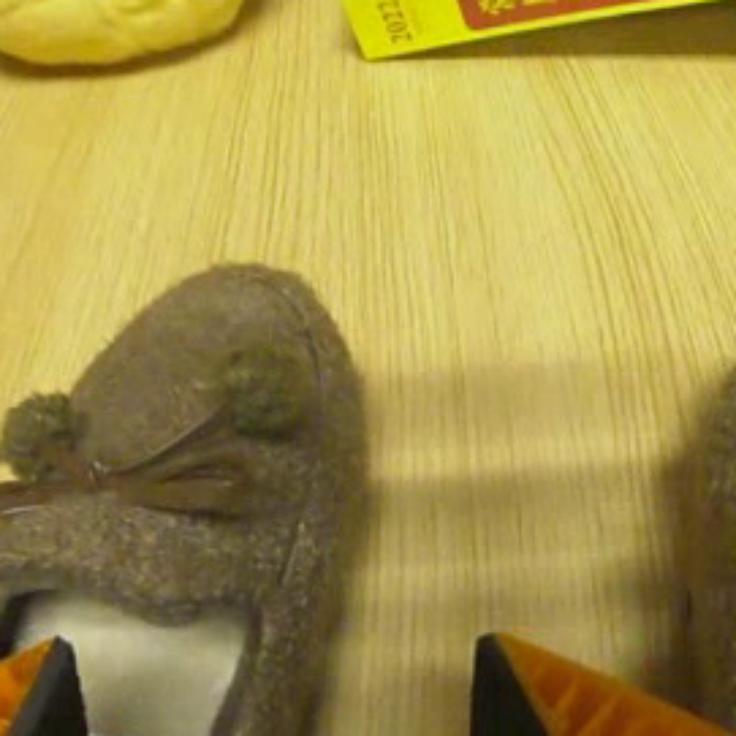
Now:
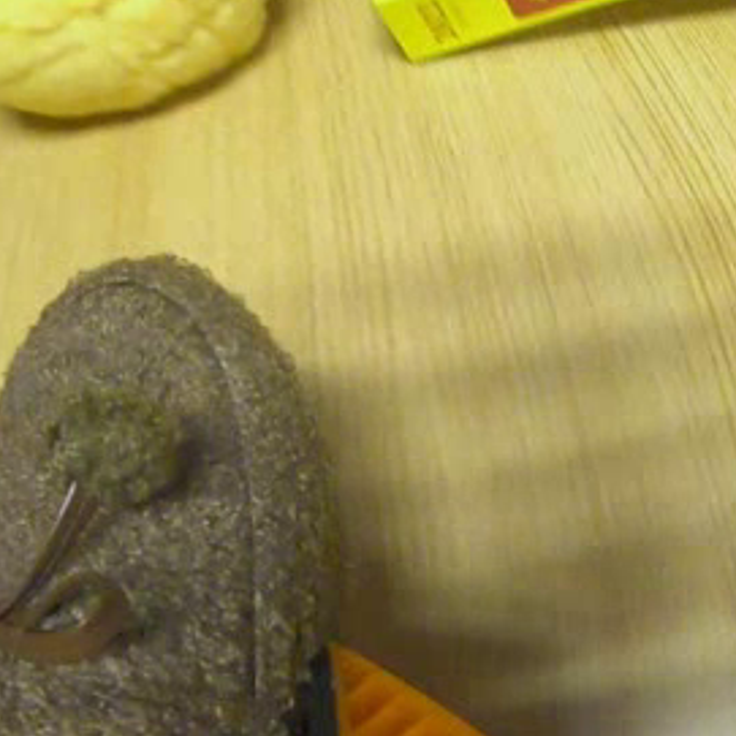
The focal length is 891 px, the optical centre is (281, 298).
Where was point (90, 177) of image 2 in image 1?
[48, 118]
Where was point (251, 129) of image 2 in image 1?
[204, 97]
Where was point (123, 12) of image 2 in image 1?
out of view
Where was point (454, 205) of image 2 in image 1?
[376, 176]
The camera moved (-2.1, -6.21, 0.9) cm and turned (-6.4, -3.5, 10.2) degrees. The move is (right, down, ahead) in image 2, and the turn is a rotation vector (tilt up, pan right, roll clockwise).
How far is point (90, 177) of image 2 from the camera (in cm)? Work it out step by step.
Same point in image 1: (48, 118)
Lens distortion: too large to triangulate
Depth ≈ 40.3 cm
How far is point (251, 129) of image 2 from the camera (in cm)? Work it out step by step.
Same point in image 1: (204, 97)
Lens distortion: too large to triangulate
Depth ≈ 39.1 cm
